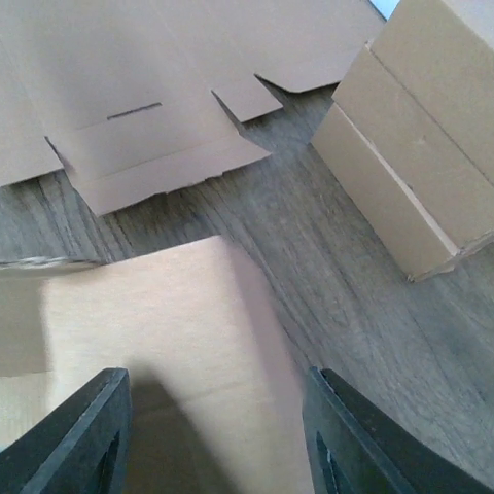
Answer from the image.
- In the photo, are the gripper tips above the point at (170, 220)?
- No.
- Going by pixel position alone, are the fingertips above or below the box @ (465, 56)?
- Below.
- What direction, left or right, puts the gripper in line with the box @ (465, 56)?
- Right.
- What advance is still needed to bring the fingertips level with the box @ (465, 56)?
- 228 mm.
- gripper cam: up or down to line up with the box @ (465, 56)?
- Up.
